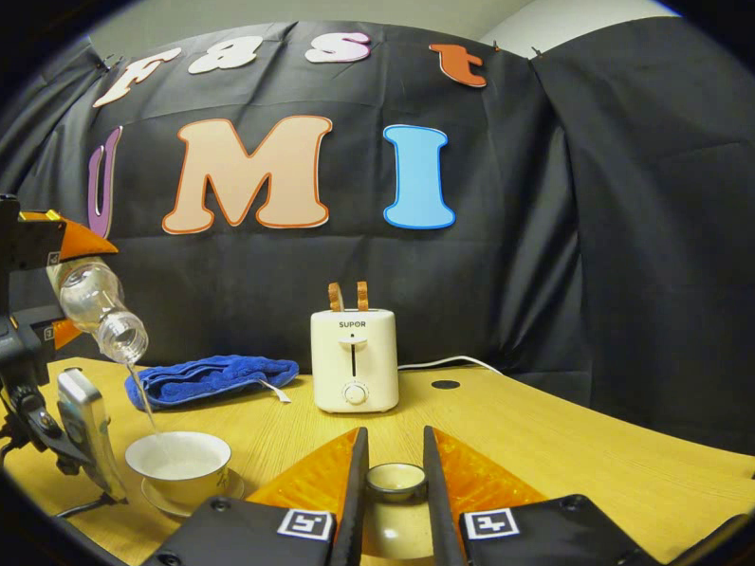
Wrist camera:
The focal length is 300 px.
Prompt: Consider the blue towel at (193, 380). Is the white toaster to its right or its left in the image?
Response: right

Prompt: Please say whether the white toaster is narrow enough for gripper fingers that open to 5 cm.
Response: nope

